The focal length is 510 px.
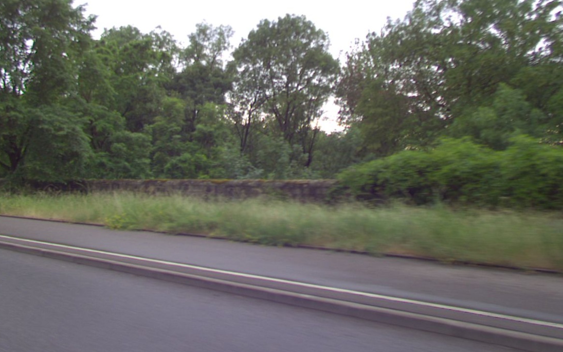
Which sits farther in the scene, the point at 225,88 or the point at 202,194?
the point at 225,88

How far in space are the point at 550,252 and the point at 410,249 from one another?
6.04 feet

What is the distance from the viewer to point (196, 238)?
10195mm

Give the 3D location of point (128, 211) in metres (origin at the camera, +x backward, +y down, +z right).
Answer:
(-12.62, 0.88, -3.85)

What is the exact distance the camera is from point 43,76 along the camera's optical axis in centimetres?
2254

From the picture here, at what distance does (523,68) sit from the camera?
69.8ft

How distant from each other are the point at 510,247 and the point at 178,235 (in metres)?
6.13

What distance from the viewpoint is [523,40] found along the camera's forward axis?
23641mm

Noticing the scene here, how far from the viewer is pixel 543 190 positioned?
11.2m

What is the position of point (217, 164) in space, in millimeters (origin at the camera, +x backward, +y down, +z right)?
(-18991, -409, -2407)

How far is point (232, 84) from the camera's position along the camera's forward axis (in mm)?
41963

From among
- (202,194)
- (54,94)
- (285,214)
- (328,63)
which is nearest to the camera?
(285,214)

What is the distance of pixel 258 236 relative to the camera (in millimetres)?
9529

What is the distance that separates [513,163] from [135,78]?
27608 mm

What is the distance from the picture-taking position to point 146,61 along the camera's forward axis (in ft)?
124

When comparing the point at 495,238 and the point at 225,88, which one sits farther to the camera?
the point at 225,88

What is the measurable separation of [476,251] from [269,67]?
38.0 metres

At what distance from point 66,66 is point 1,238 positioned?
1381 centimetres

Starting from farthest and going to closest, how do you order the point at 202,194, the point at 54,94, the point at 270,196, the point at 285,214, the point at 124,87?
the point at 124,87 → the point at 54,94 → the point at 202,194 → the point at 270,196 → the point at 285,214

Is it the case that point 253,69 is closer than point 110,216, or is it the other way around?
point 110,216

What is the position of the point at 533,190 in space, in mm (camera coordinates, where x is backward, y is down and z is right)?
(-11218, 273, 5203)

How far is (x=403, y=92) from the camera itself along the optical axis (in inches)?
1298

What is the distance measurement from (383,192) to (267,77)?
107 ft
